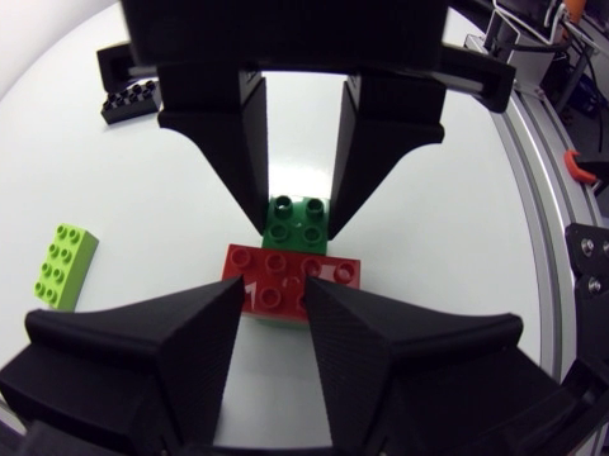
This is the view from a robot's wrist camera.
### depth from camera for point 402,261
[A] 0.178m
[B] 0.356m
A

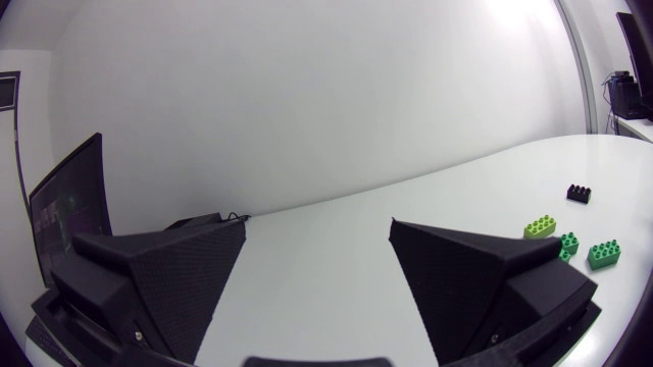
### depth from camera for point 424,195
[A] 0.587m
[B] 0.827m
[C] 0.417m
A

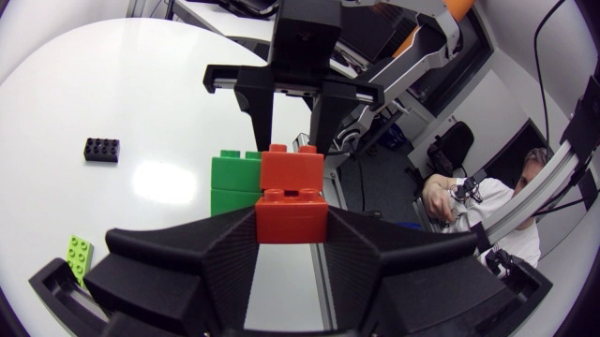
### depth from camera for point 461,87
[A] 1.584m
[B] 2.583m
B

